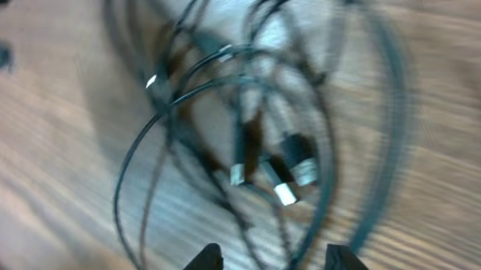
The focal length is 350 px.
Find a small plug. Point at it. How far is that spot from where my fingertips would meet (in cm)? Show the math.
Where the fingertips would meet: at (277, 261), depth: about 9.5 cm
Small plug: at (297, 154), depth: about 20.0 cm
Ahead = object depth - fingertip depth = 20.0 - 9.5 = 10.5 cm
Right of the fingertips: about 1.1 cm
Down from the fingertips: about -2.3 cm
Total distance = sqrt(ahead^2 + right^2 + down^2) = sqrt(10.5^2 + 1.1^2 + (-2.3)^2) = 10.8 cm
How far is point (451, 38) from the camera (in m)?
0.17
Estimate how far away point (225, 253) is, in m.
0.24
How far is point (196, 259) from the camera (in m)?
0.08
